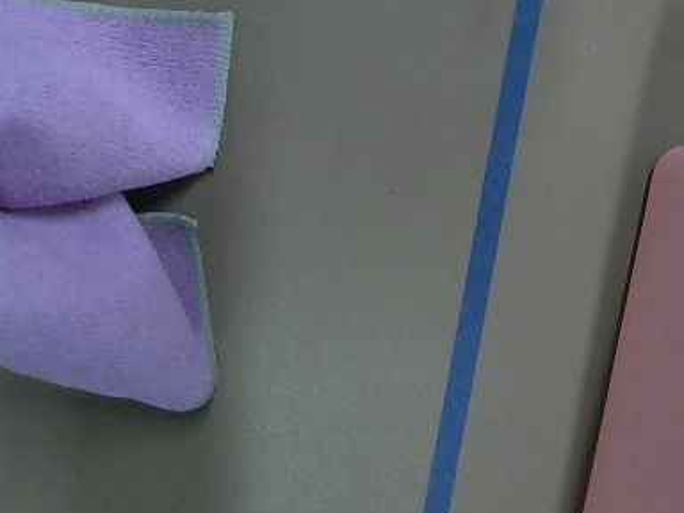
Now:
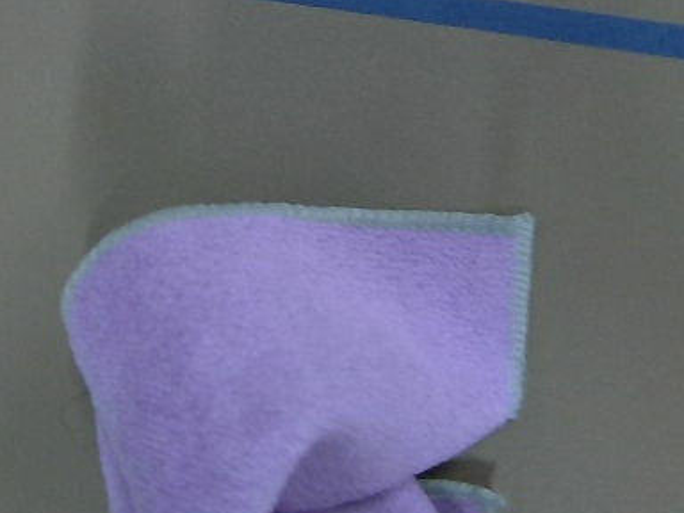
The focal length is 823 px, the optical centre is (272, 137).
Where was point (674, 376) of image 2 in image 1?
[337, 139]
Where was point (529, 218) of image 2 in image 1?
[231, 15]
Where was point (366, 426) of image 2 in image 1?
[56, 127]
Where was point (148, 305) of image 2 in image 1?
out of view
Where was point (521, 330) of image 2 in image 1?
[221, 101]
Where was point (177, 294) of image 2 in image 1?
out of view
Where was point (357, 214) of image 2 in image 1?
[96, 8]
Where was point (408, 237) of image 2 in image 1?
[137, 28]
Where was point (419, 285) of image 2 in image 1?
[143, 64]
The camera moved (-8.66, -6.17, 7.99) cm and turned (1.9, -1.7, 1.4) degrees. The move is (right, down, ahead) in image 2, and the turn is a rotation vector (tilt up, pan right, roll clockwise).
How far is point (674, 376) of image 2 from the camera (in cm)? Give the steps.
Same point in image 1: (337, 139)
Lens distortion: small
Without the rotation = (337, 139) rotated by (-1.9, 1.7, -1.4) degrees = (362, 164)
Disparity in x = 362 - 674 = -312 px
Pixels from centre = 362 - 272 = 90 px
Depth = (focal length * move right - pixels from centre * move ahead) / disparity = (823 * (-8.66) - 90 * 7.99) / (-312) = (-7127.18 - 719.1) / (-312) = -7846.28 / (-312) = 25.1 cm
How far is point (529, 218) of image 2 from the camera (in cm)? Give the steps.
Same point in image 1: (231, 15)
Lens distortion: small
Without the rotation = (231, 15) rotated by (-1.9, 1.7, -1.4) degrees = (253, 44)
Disparity in x = 253 - 529 = -276 px
Pixels from centre = 253 - 272 = -19 px
Depth = (focal length * move right - pixels from centre * move ahead) / disparity = (823 * (-8.66) - (-19) * 7.99) / (-276) = (-7127.18 - (-151.81)) / (-276) = -6975.37 / (-276) = 25.3 cm
